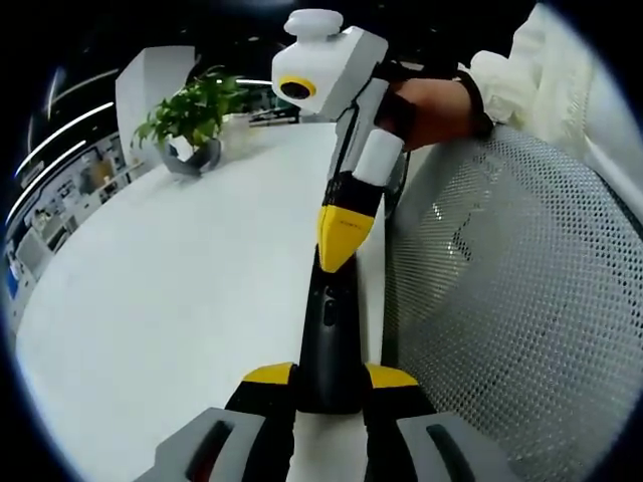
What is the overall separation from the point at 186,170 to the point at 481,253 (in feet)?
1.872

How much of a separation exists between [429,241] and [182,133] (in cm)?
65.9

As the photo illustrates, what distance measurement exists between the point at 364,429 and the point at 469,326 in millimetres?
90

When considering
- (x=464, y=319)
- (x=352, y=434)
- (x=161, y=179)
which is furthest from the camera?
(x=161, y=179)

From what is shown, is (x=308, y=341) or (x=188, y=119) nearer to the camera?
(x=308, y=341)

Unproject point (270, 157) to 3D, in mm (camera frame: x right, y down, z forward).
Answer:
(-166, -272, 510)

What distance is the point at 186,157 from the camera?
0.500 m

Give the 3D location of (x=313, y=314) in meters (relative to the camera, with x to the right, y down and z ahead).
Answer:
(-0.012, 0.038, 0.140)

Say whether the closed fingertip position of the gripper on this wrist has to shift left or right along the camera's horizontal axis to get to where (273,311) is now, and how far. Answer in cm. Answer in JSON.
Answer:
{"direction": "left", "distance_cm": 4.4}

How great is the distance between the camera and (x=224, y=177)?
0.412 meters

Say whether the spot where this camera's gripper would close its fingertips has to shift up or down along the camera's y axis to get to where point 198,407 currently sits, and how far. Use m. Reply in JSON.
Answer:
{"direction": "down", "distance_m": 0.050}

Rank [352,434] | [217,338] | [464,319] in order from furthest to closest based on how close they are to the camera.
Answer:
[217,338]
[464,319]
[352,434]

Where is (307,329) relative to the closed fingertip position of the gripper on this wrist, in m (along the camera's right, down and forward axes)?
(-0.013, -0.003, 0.009)

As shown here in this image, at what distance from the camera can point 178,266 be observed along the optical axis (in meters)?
0.197

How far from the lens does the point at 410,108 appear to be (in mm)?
96

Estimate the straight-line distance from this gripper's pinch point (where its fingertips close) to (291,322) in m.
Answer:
0.039

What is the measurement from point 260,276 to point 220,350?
7.9 centimetres

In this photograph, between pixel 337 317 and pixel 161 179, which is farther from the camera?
pixel 161 179

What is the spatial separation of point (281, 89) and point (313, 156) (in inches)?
15.99

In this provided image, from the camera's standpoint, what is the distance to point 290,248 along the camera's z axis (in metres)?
0.217

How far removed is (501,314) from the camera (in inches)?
3.58

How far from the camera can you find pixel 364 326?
0.486ft

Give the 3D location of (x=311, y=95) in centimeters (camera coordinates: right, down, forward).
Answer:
(-1.4, -11.2, 11.5)

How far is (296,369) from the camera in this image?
0.323ft

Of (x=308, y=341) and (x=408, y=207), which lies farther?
(x=408, y=207)

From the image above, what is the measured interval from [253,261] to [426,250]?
0.539ft

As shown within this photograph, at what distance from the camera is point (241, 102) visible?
0.499m
